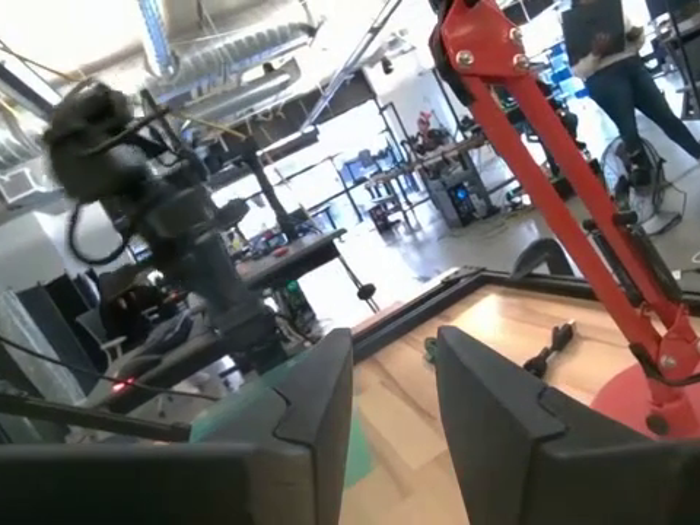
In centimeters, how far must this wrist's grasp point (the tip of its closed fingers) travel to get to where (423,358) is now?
54.5

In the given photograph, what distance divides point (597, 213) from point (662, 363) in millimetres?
99

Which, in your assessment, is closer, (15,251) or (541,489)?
(541,489)

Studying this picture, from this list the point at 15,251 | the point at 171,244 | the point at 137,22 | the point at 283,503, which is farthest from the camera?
the point at 15,251

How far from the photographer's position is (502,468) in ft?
0.23

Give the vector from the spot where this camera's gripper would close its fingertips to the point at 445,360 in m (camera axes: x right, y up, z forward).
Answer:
(0.009, -0.001, -0.013)

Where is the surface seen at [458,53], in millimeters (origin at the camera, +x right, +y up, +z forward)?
(54, 105, 236)

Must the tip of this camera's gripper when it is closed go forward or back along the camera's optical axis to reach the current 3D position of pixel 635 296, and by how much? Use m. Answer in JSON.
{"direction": "forward", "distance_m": 0.193}

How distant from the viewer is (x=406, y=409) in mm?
530

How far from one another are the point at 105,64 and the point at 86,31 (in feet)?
1.69

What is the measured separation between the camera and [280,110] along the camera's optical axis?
5.38 metres

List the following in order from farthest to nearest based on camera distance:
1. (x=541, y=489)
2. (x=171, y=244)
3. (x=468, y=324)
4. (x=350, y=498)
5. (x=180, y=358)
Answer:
(x=180, y=358)
(x=468, y=324)
(x=171, y=244)
(x=350, y=498)
(x=541, y=489)

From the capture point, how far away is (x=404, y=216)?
541.7cm

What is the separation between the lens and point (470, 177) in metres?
5.17

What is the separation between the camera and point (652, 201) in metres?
2.85

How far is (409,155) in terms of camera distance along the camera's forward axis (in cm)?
535.9

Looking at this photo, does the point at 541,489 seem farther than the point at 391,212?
No

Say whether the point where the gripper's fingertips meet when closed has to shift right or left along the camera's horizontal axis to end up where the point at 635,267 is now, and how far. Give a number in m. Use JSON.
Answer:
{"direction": "right", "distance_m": 0.162}

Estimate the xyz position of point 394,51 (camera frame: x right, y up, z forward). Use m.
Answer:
(0.502, 2.373, 5.333)

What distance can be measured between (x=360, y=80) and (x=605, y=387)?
5.46 metres

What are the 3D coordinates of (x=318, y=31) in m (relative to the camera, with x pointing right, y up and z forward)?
(-0.322, 2.377, 4.871)

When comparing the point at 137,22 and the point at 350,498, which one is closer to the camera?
the point at 350,498

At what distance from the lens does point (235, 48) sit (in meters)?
4.48

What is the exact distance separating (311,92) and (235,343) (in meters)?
5.15

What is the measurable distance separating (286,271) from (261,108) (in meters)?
4.55

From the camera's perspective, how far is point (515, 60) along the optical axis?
0.822 ft

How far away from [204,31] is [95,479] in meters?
5.01
